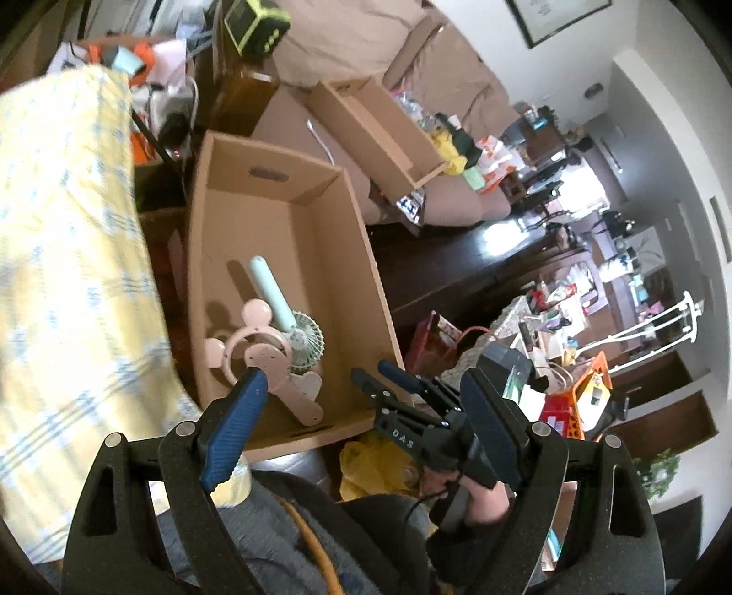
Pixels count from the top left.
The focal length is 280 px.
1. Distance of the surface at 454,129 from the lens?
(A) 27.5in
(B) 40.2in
B
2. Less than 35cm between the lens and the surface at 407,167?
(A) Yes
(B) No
B
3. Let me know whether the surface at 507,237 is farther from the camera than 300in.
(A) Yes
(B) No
B
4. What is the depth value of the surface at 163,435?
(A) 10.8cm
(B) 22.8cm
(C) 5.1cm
A
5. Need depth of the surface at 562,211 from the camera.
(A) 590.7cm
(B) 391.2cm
B
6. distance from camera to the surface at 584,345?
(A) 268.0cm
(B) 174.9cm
B
